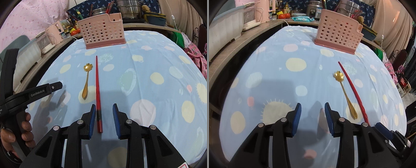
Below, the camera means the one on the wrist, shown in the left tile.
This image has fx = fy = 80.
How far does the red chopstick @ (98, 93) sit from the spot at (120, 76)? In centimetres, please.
Roughly 6.5 centimetres
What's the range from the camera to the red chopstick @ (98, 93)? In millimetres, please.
Roughly 161 millimetres
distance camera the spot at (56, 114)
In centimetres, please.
Roughly 15.4 centimetres
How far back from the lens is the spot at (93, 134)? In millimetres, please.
Roughly 112 millimetres
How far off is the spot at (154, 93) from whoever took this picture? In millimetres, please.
Roughly 131 millimetres
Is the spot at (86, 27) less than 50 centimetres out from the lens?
Yep
